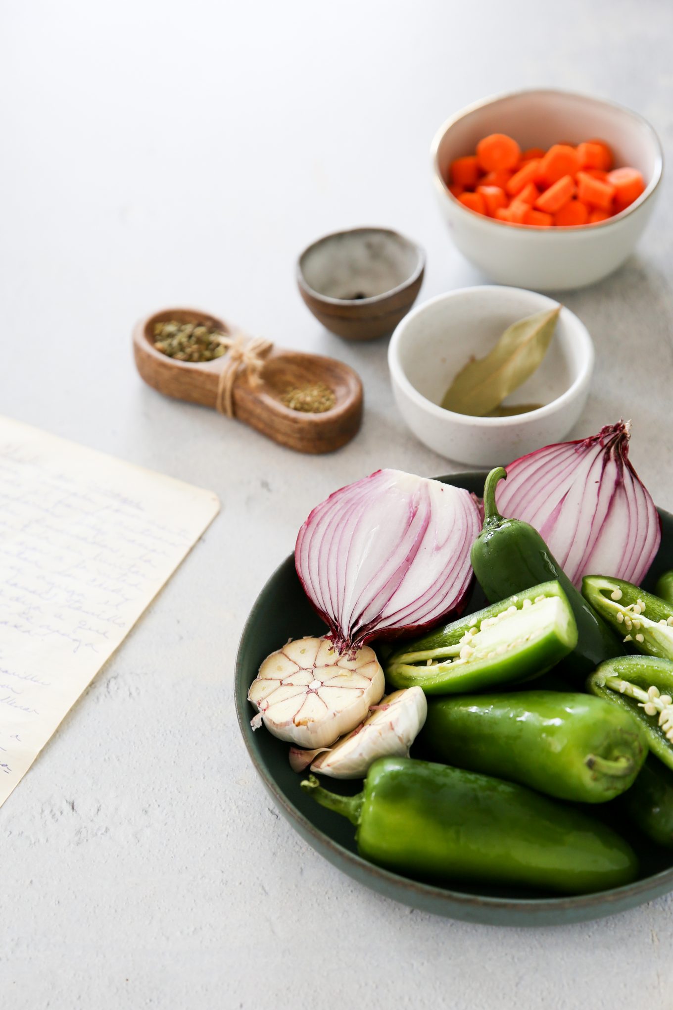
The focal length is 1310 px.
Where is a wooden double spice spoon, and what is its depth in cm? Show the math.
Position in the image: (254, 383)
Edge pixels: (133, 340), (361, 419)
Span in the image = √((361 - 133)² + (419 - 340)²) = 241 px
Real span ≈ 10.6 cm
Depth = focal length × real span / span in the image = 1310 × 10.6 / 241 = 57.6 cm
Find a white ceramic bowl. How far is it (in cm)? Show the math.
Position in the image: (549, 244)
Edge pixels: (452, 234), (656, 135)
Span in the image = √((656 - 452)² + (234 - 135)²) = 227 px
Real span ≈ 10.3 cm
Depth = focal length × real span / span in the image = 1310 × 10.3 / 227 = 59.4 cm
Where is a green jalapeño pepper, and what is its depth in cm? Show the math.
Position in the image: (477, 830)
Edge pixels: (302, 785), (635, 867)
Span in the image = √((635 - 302)² + (867 - 785)²) = 343 px
Real span ≈ 10.3 cm
Depth = focal length × real span / span in the image = 1310 × 10.3 / 343 = 39.3 cm
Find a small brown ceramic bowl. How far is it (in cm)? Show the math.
Position in the image: (360, 281)
Edge pixels: (300, 292), (424, 269)
Span in the image = √((424 - 300)² + (292 - 269)²) = 126 px
Real span ≈ 5.9 cm
Depth = focal length × real span / span in the image = 1310 × 5.9 / 126 = 61.3 cm
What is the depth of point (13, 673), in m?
0.491
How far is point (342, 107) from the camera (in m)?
0.772
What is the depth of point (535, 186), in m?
0.607
